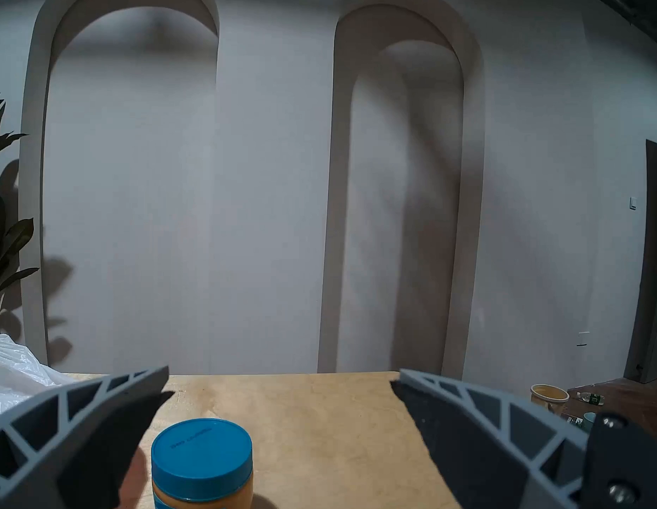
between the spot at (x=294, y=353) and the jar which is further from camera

spot at (x=294, y=353)

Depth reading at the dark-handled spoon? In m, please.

no dark-handled spoon in this image

